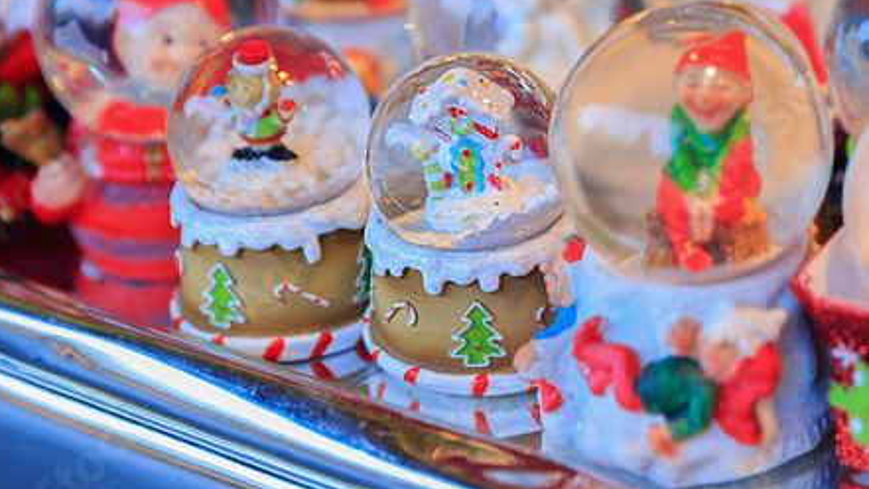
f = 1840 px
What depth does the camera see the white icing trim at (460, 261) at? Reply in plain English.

The camera is 35.4 cm from the white icing trim at (460, 261).

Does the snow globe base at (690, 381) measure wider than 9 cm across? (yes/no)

no

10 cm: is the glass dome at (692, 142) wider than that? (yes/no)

no

